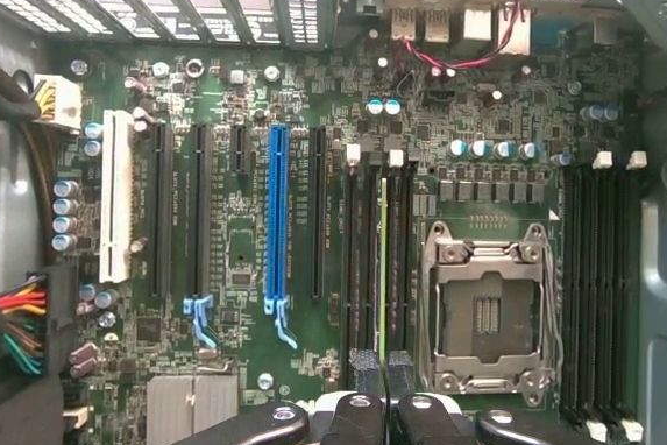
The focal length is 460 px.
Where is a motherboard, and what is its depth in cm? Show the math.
Location: (303, 183)
Opposite edges: (62, 257), (561, 236)
Size in the image = sqrt((561 - 62)^2 + (257 - 236)^2) = 499 px
Actual size ≈ 27.0 cm
Distance = focal length * actual size / size in the image = 460 * 27.0 / 499 = 24.9 cm
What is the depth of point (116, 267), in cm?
22.5
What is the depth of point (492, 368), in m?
0.249
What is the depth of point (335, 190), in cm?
24.9
